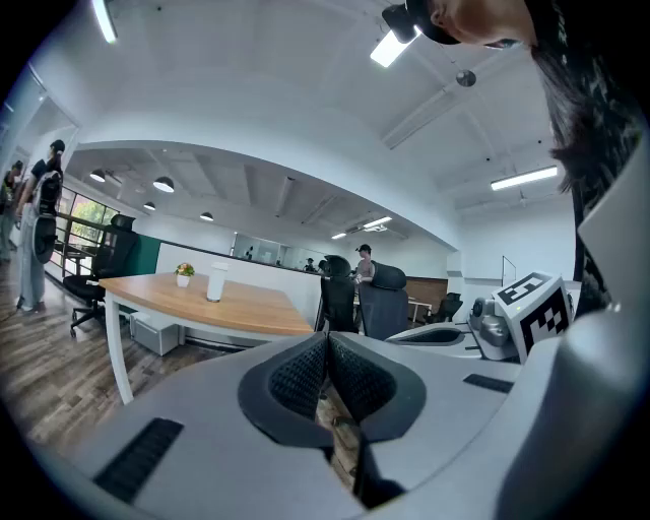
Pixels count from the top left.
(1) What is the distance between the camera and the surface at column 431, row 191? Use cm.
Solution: 283 centimeters
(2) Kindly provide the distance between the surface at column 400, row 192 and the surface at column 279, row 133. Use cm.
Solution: 214 centimeters
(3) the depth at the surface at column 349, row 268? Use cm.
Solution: 112 centimeters
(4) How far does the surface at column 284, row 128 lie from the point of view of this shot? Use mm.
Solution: 1692 millimeters
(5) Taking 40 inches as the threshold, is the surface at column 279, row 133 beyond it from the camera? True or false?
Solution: true
